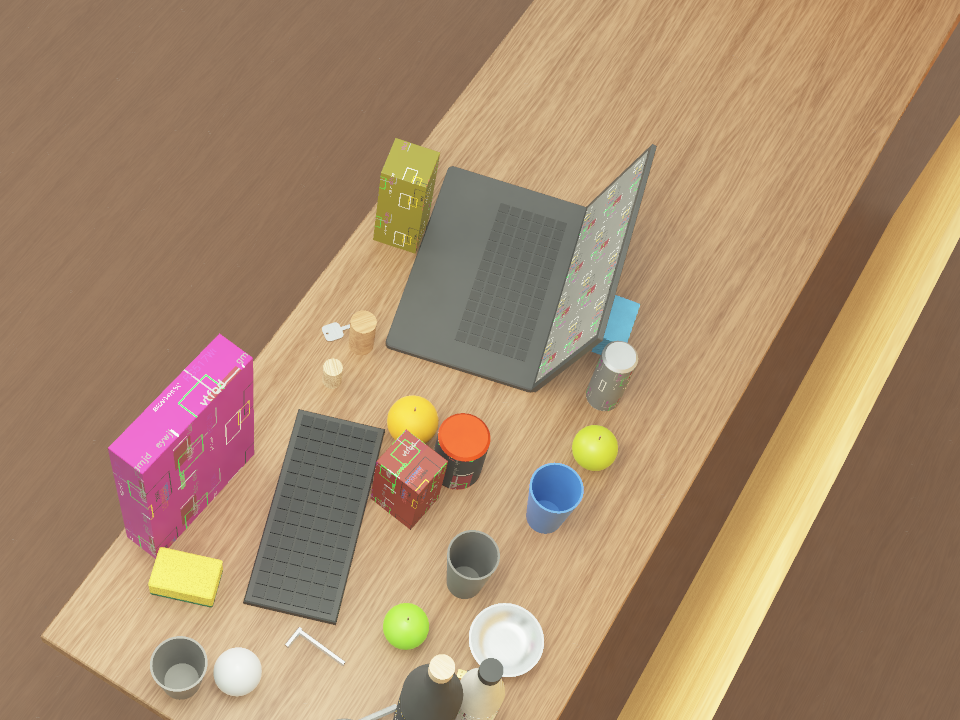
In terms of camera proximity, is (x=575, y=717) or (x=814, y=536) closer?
(x=575, y=717)

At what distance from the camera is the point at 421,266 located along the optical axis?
2362mm

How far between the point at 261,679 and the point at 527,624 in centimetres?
37.0

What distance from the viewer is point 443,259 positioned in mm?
2373

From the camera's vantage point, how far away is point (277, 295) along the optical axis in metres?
3.18

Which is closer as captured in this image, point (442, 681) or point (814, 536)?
point (442, 681)

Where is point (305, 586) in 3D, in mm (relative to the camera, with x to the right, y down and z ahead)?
(-240, 311, 2095)

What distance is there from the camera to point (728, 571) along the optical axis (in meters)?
2.26

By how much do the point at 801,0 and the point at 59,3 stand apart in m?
1.70

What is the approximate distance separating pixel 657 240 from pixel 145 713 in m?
1.25

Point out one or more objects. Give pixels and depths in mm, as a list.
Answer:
- keyboard [315,517]: 2147 mm
- bottle [431,692]: 1820 mm

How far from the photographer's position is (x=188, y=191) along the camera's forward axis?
3.27 meters

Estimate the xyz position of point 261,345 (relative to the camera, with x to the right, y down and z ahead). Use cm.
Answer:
(-44.7, -3.0, 312.5)

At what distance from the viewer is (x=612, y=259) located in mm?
2201

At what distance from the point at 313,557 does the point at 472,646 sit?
0.829 feet

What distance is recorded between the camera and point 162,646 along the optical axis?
1.97 meters

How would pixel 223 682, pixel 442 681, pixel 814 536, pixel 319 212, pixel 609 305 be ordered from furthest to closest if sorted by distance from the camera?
pixel 319 212
pixel 814 536
pixel 609 305
pixel 223 682
pixel 442 681

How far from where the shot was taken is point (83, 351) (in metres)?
3.07
